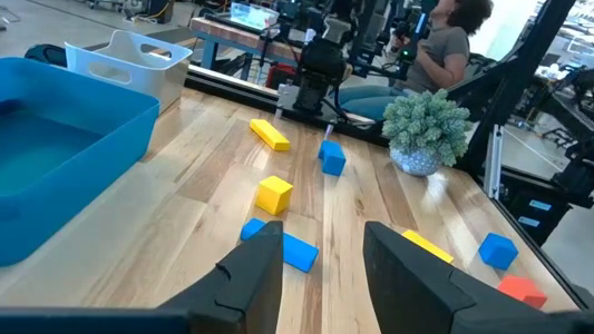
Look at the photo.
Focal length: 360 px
Operator: How far are the surface at (212, 101) and the surface at (203, 136) from each other?
1: 0.107 m 2: 0.170 m
Robot: 2
Operator: i need the depth for the surface at (212, 101)
1: 1.331 m 2: 0.692 m 3: 0.360 m
Robot: 2
Operator: How far is the surface at (466, 268) from where the picture was taken?
1: 0.283 m 2: 0.423 m
Robot: 2
Operator: What's the z-distance of the surface at (103, 226) from the camera?
1: 0.677 m 2: 0.316 m
Robot: 2
Operator: Checking: how far is the surface at (122, 65) from the surface at (103, 226)?
1: 0.260 m 2: 0.167 m
Robot: 1
Operator: Calculate the distance from the surface at (480, 101) to the surface at (466, 268).
1: 0.624 m 2: 0.407 m
Robot: 2
